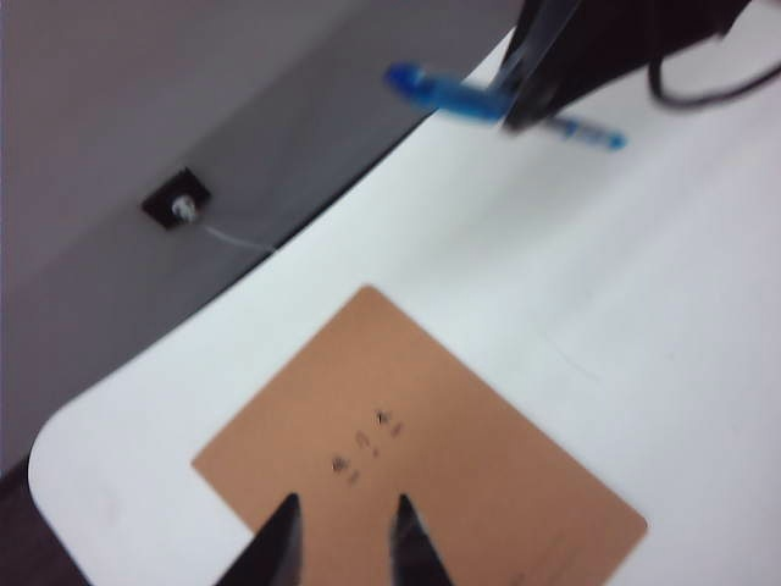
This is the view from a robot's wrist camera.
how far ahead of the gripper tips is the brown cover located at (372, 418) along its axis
Approximately 234 millimeters.
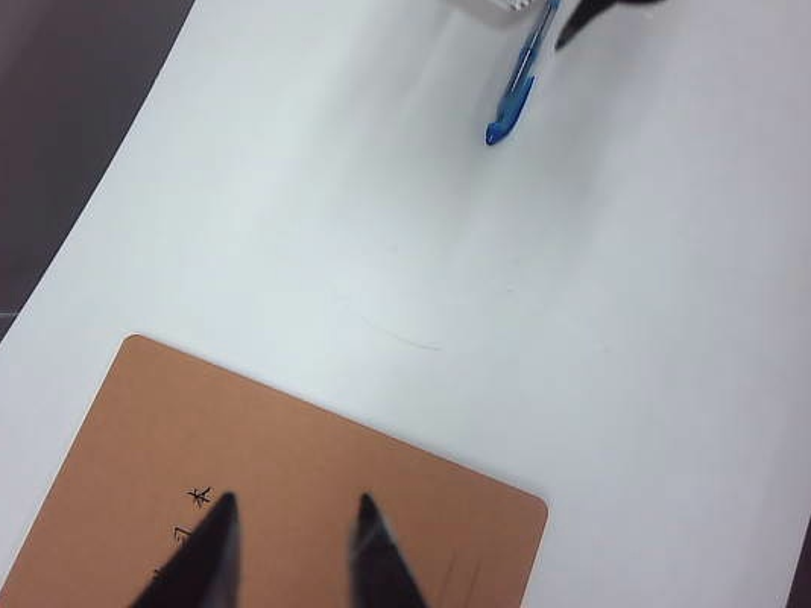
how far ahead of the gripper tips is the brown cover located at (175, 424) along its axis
Approximately 225 millimeters.
